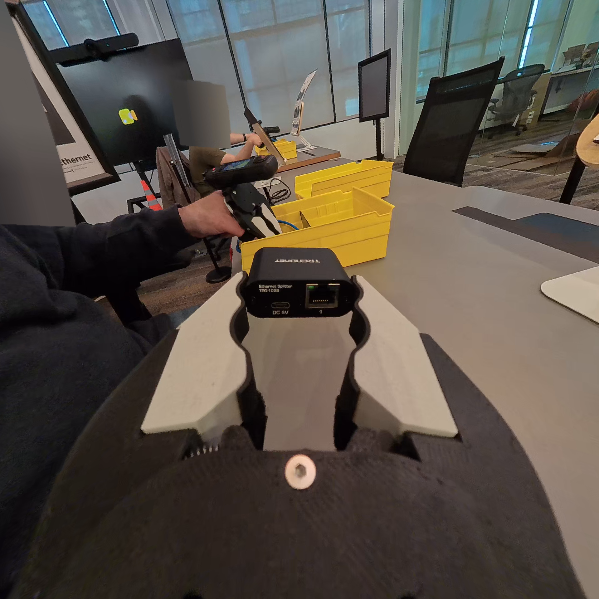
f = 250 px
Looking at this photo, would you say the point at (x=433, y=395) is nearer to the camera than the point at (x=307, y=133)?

yes

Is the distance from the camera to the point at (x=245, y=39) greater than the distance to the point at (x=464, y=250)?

yes

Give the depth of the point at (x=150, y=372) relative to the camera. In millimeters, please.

74 millimetres

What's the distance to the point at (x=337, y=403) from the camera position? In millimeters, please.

275 millimetres

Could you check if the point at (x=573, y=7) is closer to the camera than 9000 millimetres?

yes

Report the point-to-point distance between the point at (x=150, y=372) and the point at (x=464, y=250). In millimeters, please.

554 millimetres

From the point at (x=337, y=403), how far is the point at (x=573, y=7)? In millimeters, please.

7661 millimetres

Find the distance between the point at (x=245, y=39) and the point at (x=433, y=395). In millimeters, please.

5575 millimetres

